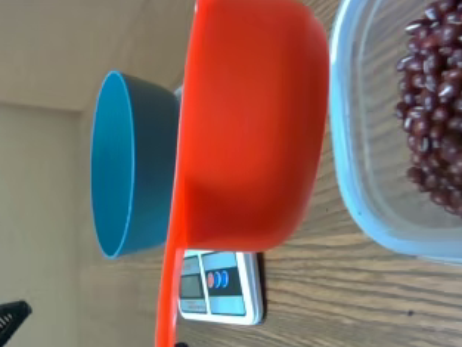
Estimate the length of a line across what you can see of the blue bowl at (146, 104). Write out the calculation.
Real size: about 14.2 cm
Edges: (128, 252), (137, 78)
Size in pixels = sqrt((137 - 128)^2 + (252 - 78)^2) = 174 px
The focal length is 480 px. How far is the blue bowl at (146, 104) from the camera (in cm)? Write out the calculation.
Depth = focal length * real size / size in pixels = 480 * 14.2 / 174 = 39.2 cm
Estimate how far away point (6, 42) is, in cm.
80.3
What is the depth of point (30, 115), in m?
1.151
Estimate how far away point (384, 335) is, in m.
0.267
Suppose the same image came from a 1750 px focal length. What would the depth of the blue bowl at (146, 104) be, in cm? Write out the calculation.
Depth = focal length * real size / size in pixels = 1750 * 14.2 / 174 = 142.8 cm
